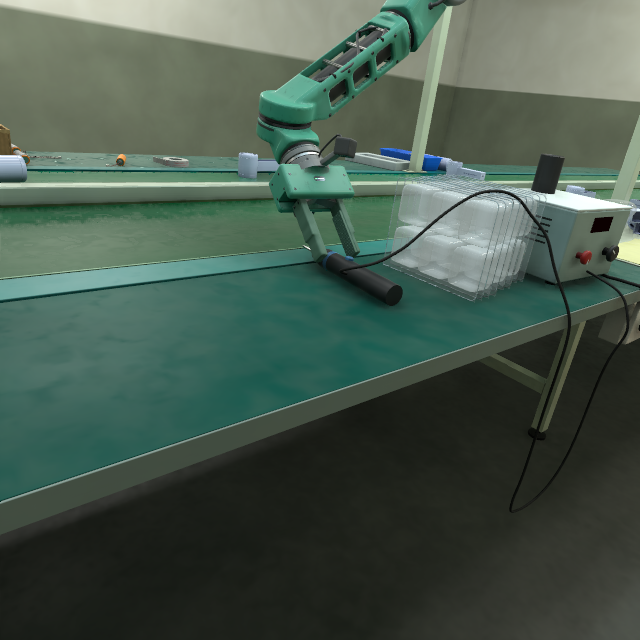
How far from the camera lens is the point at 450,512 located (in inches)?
53.73

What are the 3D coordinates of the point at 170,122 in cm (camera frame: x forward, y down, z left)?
(392.4, -152.9, 115.7)

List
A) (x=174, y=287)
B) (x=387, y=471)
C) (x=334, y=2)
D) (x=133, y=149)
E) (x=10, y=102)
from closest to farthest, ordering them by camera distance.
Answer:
(x=174, y=287) < (x=387, y=471) < (x=10, y=102) < (x=133, y=149) < (x=334, y=2)

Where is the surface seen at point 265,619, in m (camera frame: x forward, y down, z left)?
(1.029, 0.608, 0.111)

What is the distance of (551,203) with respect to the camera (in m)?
0.767

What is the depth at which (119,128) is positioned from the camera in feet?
12.187

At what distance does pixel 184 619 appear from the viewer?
1.010 meters

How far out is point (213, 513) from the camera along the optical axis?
1267mm

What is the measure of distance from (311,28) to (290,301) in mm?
4492

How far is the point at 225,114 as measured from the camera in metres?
4.173

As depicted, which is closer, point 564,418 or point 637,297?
point 637,297

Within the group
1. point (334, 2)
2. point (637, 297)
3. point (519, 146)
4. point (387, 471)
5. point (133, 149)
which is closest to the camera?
point (637, 297)

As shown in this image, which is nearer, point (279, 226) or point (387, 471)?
point (279, 226)

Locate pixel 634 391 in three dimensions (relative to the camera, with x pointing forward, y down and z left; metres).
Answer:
(2.135, 0.301, -1.325)

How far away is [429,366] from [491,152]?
18.411 feet

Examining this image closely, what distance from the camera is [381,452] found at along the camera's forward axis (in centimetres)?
156.5

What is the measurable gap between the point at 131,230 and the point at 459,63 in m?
5.809

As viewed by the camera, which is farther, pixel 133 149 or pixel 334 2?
pixel 334 2

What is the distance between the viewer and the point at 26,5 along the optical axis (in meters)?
3.118

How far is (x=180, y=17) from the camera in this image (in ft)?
12.079

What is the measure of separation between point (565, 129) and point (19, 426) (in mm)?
5534

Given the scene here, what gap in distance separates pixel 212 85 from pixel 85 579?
3822 millimetres

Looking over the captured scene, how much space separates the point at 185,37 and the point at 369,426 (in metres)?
3.409
